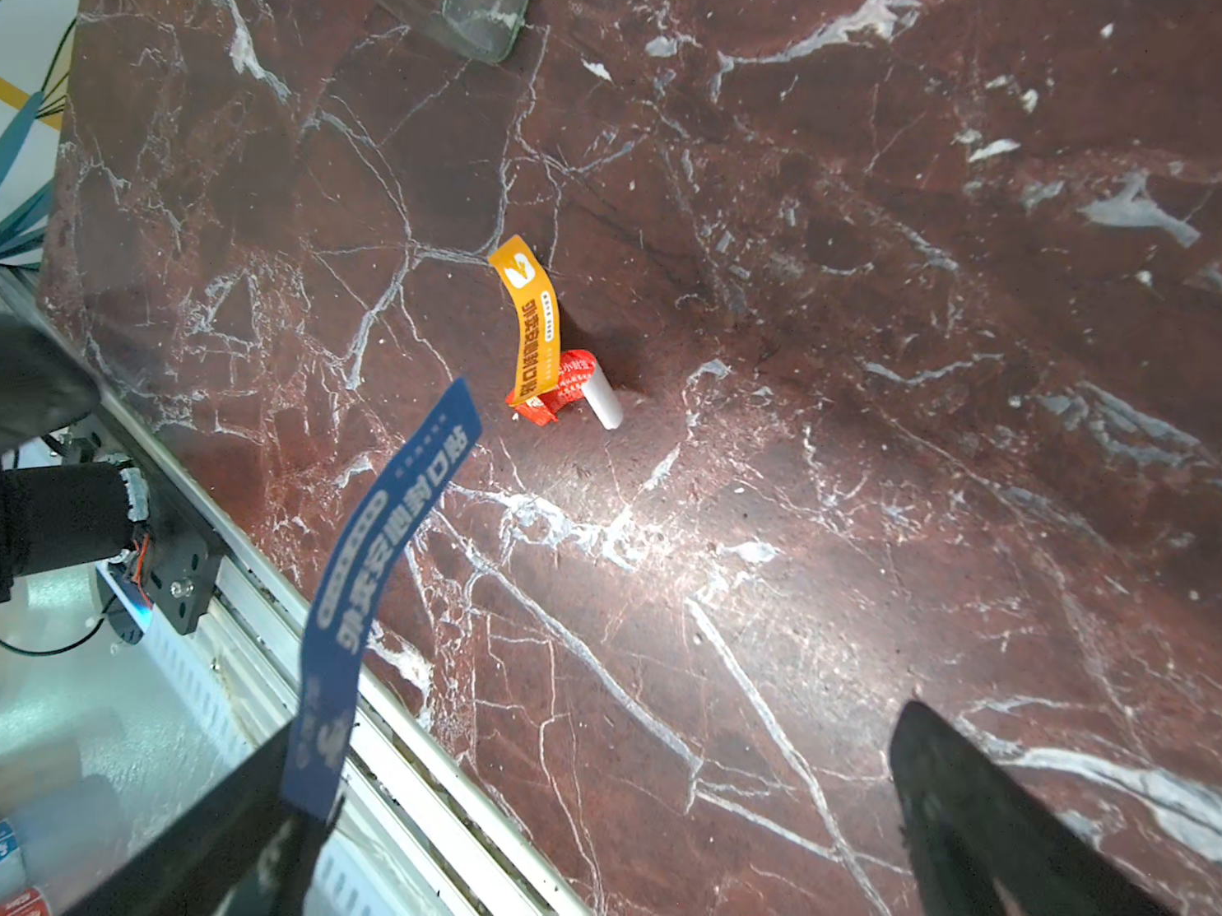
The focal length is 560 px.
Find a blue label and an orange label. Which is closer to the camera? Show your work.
Blue label: at (406, 489), depth ≈ 9.6 cm
Orange label: at (517, 266), depth ≈ 24.0 cm
Compare the depths: 9.6 < 24.0
Closer: blue label
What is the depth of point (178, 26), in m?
0.363
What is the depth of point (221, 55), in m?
0.341
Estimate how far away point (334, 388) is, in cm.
30.5
